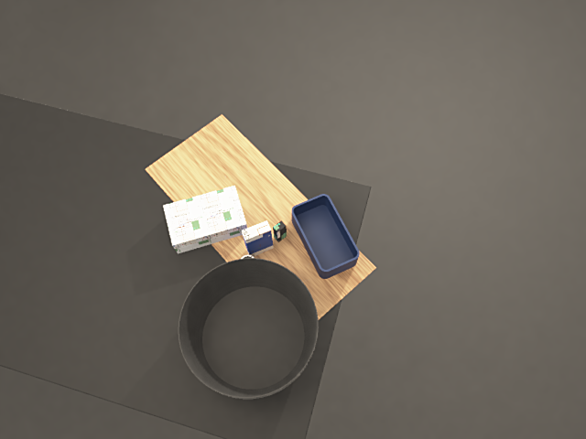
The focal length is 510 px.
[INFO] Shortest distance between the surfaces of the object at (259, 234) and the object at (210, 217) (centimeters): 3.3
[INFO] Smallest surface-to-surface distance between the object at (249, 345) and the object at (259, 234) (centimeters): 4.0
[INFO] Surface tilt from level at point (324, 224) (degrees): 0
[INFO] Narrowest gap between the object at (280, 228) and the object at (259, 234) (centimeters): 1.1
